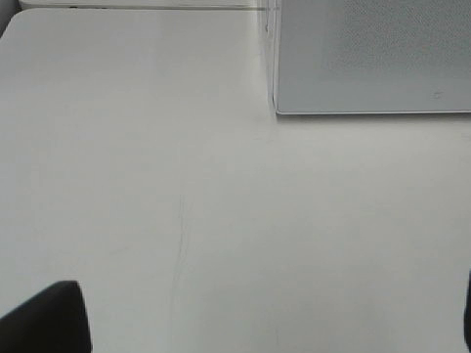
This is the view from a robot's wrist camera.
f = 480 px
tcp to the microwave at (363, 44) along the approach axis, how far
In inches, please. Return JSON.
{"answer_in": 15.7}

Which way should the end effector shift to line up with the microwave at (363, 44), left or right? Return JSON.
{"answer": "right"}

